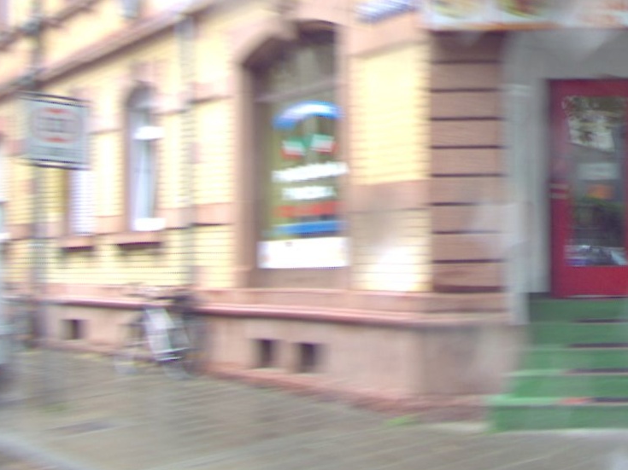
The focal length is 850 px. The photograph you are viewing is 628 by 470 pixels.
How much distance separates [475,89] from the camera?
697 centimetres

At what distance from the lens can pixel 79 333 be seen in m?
13.5

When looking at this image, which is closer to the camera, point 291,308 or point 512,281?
point 512,281

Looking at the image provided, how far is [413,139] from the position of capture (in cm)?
730

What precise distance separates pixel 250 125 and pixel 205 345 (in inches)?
98.6

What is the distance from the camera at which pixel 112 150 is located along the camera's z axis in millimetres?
12491

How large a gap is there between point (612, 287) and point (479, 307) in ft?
5.07

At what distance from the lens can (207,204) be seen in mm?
10139

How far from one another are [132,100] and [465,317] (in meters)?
6.92

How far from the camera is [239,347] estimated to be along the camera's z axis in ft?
31.2

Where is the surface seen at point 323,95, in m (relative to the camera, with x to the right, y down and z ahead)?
(0.11, -1.38, 8.80)

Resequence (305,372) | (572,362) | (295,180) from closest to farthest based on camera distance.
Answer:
(572,362) < (305,372) < (295,180)

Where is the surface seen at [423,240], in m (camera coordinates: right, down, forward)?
(0.93, 0.05, 7.16)

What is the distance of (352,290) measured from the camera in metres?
7.92

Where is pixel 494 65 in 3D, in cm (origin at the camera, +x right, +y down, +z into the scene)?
(150, -137, 694)

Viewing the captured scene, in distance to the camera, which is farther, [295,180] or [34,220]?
[34,220]

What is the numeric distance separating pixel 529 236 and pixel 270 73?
3.67 m

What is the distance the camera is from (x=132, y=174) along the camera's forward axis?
1226 cm

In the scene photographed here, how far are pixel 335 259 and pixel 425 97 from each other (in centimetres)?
213

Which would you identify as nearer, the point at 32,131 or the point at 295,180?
the point at 32,131

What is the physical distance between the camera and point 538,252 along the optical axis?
7.78 m

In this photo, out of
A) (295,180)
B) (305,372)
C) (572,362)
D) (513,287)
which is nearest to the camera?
(572,362)

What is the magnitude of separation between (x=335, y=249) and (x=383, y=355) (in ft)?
4.74
